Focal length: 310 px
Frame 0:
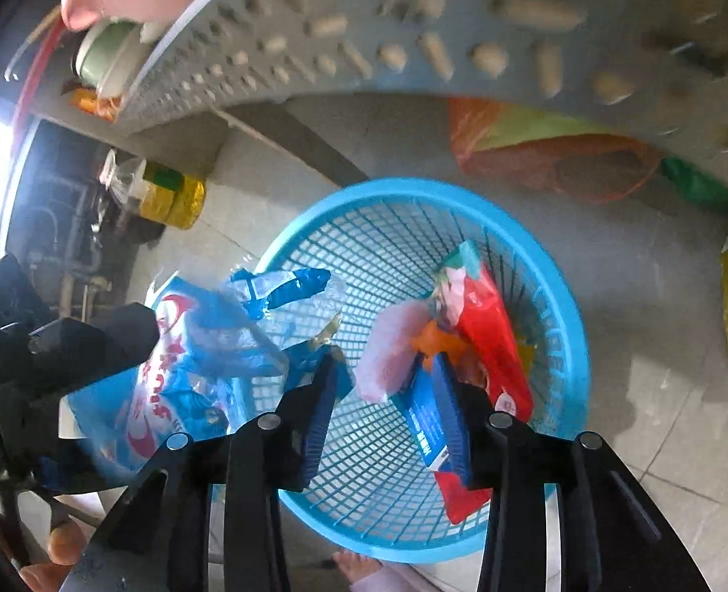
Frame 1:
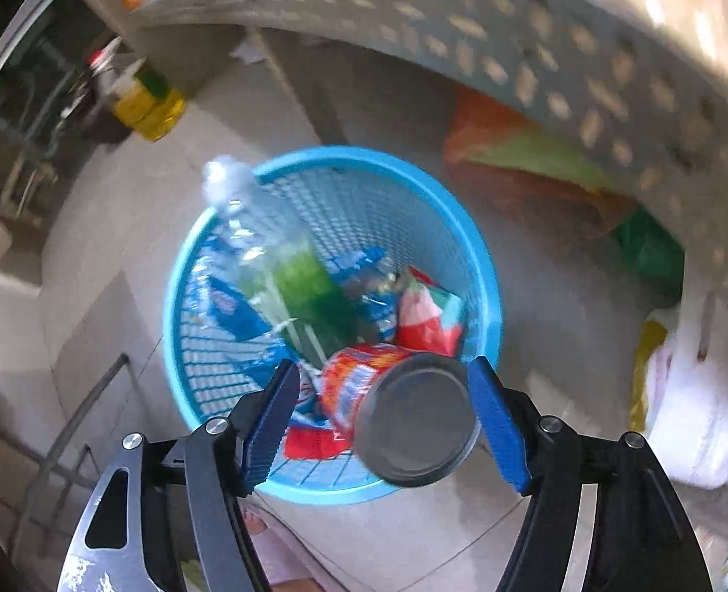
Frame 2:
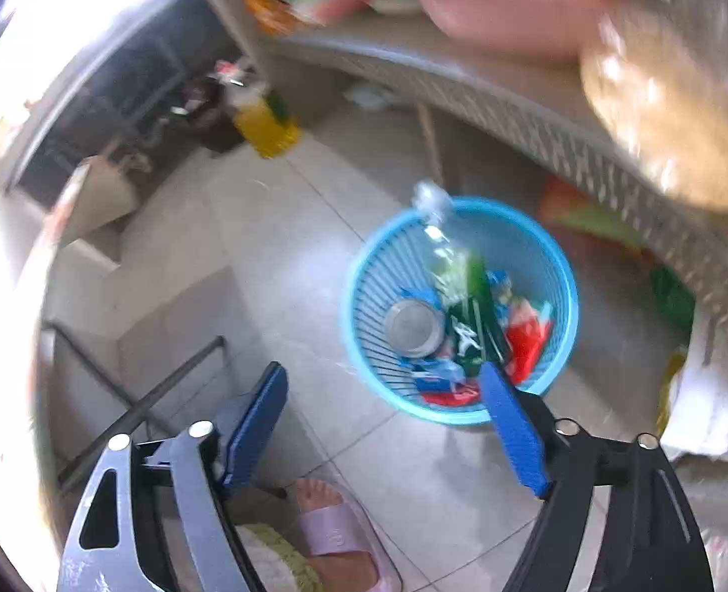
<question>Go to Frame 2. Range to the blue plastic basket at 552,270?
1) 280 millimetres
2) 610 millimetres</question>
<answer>1) 280 millimetres</answer>
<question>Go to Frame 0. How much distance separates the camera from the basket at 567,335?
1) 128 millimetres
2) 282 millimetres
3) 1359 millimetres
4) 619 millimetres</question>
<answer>1) 128 millimetres</answer>
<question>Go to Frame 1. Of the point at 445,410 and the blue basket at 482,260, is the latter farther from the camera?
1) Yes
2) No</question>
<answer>1) Yes</answer>
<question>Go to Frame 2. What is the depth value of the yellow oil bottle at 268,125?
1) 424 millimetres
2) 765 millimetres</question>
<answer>2) 765 millimetres</answer>
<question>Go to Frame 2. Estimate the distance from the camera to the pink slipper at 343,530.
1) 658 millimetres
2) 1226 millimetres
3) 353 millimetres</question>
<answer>3) 353 millimetres</answer>
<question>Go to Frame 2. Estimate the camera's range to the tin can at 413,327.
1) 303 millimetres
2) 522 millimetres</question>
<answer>1) 303 millimetres</answer>
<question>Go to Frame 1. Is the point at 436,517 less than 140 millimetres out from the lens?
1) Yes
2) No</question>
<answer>2) No</answer>
